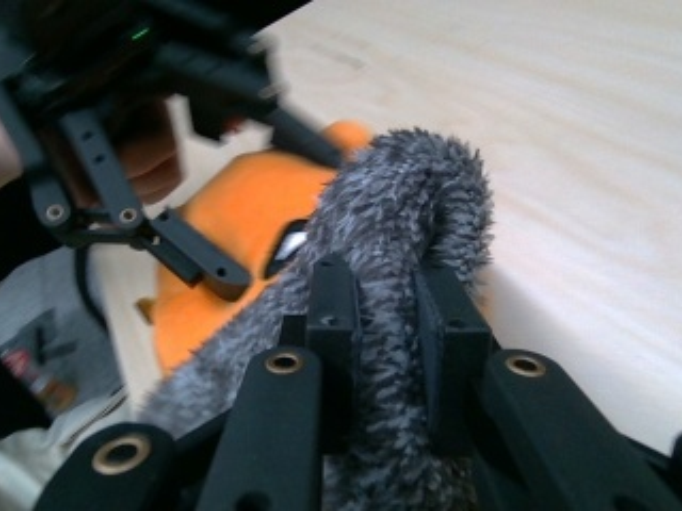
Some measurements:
<question>How much distance separates the camera from pixel (33,120), in cm? Format: JSON</question>
<answer>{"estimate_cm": 15.9}</answer>
<question>How distant is the grey fuzzy cloth at pixel (401,224) from pixel (644,363), in cm? Format: JSON</question>
<answer>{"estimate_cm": 13.1}</answer>
<question>Which object lies further away from the lens, the grey fuzzy cloth at pixel (401,224) or pixel (184,450)? Format: JSON</question>
<answer>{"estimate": "grey fuzzy cloth at pixel (401,224)"}</answer>
<question>What's the depth to pixel (591,369), in cm? Format: JSON</question>
<answer>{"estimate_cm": 17.7}</answer>
<question>From where this photo was taken, how far away is pixel (644,363), in cm? Format: JSON</question>
<answer>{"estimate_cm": 17.3}</answer>
<question>which is deeper pixel (143,84) or pixel (644,69)
Format: JSON</question>
<answer>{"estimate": "pixel (644,69)"}</answer>
<question>Checking: how far is pixel (469,322) from my camera right now, in cm? Format: JSON</question>
<answer>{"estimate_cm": 7.4}</answer>
<question>how far is pixel (33,120) from pixel (184,450) in real life
Give it in cm. Format: JSON</question>
<answer>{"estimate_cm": 14.9}</answer>
